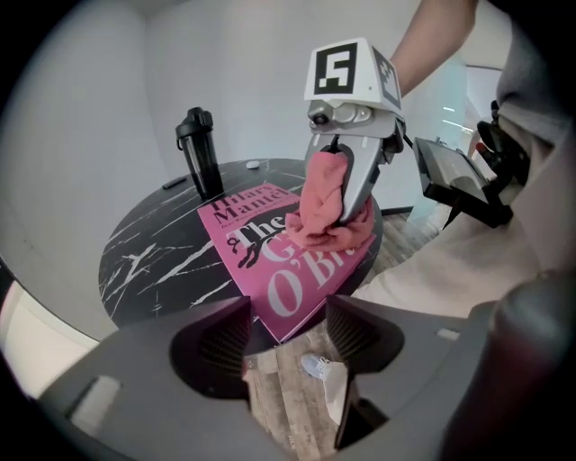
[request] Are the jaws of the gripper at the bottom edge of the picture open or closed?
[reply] Open
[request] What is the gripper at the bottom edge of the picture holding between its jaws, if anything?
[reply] Nothing
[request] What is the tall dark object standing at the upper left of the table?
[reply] A black bottle
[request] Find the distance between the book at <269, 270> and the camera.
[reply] Around 126 millimeters
